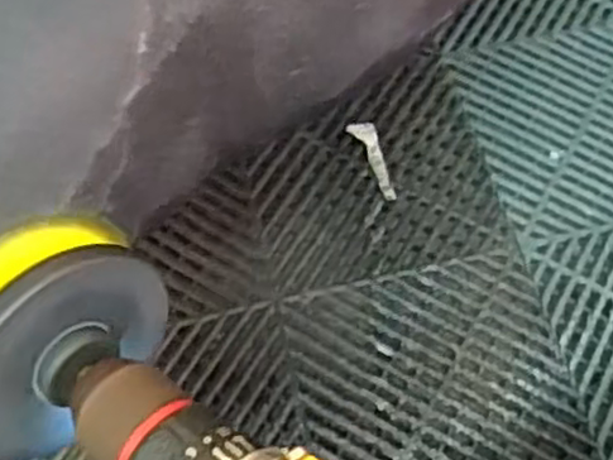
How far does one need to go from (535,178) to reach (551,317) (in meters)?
0.122

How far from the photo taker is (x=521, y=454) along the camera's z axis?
0.609 meters

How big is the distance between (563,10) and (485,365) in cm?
36.0

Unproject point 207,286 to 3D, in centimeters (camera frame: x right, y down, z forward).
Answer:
(-7.6, 4.3, 66.4)

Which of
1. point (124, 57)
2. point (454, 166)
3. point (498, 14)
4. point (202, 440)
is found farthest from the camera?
point (498, 14)

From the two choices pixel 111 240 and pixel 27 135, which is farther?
pixel 111 240

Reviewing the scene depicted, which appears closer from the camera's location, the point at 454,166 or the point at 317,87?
the point at 317,87

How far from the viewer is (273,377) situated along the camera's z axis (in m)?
0.631

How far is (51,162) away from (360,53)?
0.180 m

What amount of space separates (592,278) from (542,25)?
257 millimetres

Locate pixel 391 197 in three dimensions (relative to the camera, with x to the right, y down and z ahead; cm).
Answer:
(6.9, -2.6, 70.0)

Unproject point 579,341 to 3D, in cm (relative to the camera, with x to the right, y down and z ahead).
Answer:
(20.5, 8.4, 64.1)

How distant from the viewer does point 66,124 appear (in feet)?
1.120

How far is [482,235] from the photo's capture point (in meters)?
0.682

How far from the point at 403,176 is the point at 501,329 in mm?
151

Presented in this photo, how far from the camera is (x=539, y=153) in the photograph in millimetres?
715

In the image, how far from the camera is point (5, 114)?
0.320 meters

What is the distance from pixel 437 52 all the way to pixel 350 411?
34.0 centimetres

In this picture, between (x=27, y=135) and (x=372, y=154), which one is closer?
(x=27, y=135)

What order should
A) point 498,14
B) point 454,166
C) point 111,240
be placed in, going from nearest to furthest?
1. point 111,240
2. point 454,166
3. point 498,14

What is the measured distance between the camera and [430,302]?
2.161 ft

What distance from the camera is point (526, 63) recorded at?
0.766 meters

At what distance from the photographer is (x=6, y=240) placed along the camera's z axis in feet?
1.132
